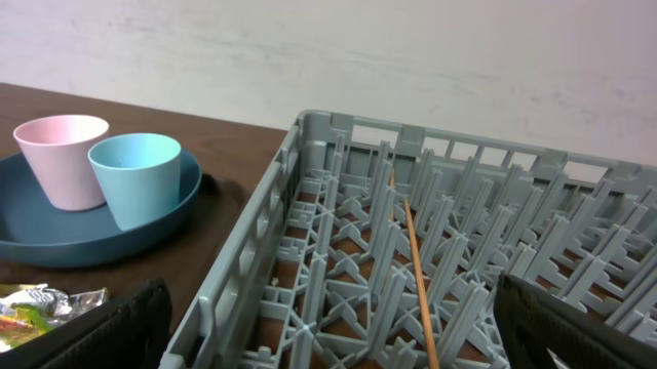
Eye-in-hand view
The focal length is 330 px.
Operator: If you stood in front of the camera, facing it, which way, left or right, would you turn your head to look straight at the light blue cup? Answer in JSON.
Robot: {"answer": "right"}
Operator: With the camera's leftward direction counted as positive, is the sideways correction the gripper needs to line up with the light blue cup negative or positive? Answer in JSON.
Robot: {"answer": "positive"}
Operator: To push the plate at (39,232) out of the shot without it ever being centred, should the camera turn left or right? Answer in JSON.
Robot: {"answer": "right"}
